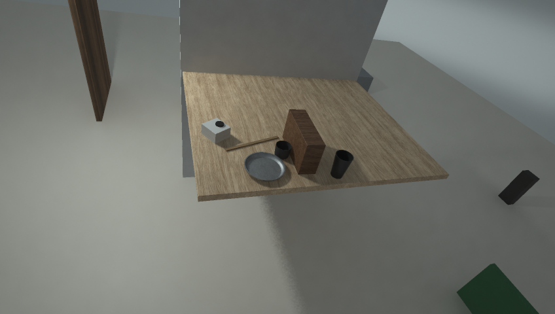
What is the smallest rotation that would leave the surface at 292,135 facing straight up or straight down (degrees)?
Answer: Approximately 90 degrees.
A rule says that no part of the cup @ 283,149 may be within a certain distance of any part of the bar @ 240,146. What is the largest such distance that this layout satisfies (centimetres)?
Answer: Approximately 7 centimetres.
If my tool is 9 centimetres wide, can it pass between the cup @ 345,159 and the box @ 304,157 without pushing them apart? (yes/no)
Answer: No.
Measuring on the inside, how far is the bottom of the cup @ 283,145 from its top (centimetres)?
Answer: Approximately 5 centimetres.
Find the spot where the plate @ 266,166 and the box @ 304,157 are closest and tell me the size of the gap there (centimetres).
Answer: Approximately 5 centimetres.
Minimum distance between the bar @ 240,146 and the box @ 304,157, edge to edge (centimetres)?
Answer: Approximately 2 centimetres.
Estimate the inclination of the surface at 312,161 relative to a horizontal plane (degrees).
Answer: Approximately 90 degrees.
